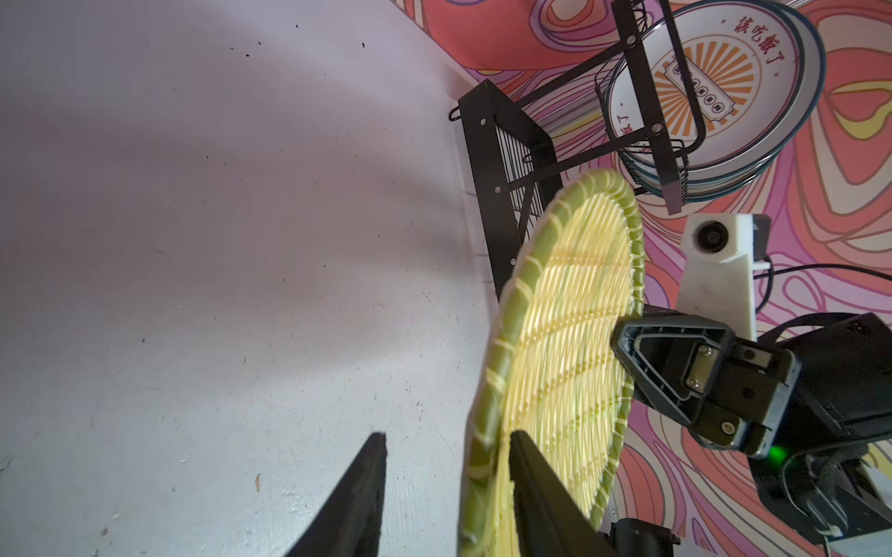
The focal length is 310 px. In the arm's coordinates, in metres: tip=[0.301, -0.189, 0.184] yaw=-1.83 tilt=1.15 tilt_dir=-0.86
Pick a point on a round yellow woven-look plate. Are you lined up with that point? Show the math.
Round yellow woven-look plate: pixel (555, 384)
Spot straight below the gripper: (234, 430)
Gap right in the image ≈ 0.060 m
Gap up in the image ≈ 0.021 m
Image right, in the arm's axes = (cos(yaw), sin(yaw)) = (cos(-1.83), sin(-1.83)) = (-0.256, -0.967)
Image up, in the arm's axes = (-sin(yaw), cos(yaw)) = (0.967, -0.256)
Move = gap right × image right + gap up × image up = 0.060 × (-0.256, -0.967) + 0.021 × (0.967, -0.256) = (0.005, -0.063) m
Target = tip + move = (0.301, -0.189) + (0.005, -0.063) = (0.306, -0.252) m
Length of the move = √(0.005² + (-0.063)²) = 0.063 m
Lined up (within 0.02 m)? 0.063 ≥ 0.02, so no
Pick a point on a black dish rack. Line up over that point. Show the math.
Black dish rack: pixel (497, 169)
Spot straight below the gripper: (234, 430)
Gap right in the image ≈ 0.223 m
Gap up in the image ≈ 0.293 m
Image right, in the arm's axes = (cos(yaw), sin(yaw)) = (cos(-1.83), sin(-1.83)) = (-0.256, -0.967)
Image up, in the arm's axes = (-sin(yaw), cos(yaw)) = (0.967, -0.256)
Move = gap right × image right + gap up × image up = 0.223 × (-0.256, -0.967) + 0.293 × (0.967, -0.256) = (0.226, -0.291) m
Target = tip + move = (0.301, -0.189) + (0.226, -0.291) = (0.527, -0.480) m
Length of the move = √(0.226² + (-0.291)²) = 0.368 m
Lined up before moving (within 0.02 m)? 0.368 ≥ 0.02, so no
